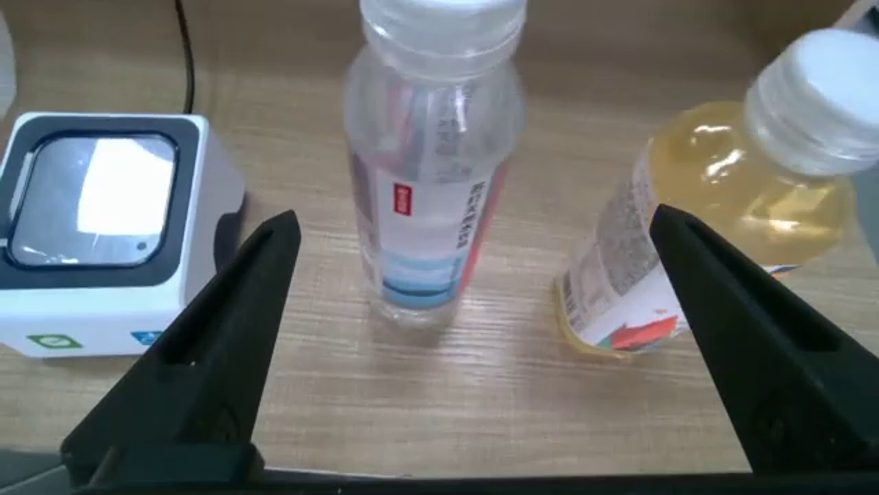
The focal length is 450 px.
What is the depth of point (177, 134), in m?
0.237
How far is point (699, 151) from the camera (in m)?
0.161
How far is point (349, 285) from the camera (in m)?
0.272
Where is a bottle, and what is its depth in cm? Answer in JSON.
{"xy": [721, 180], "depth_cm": 15.5}
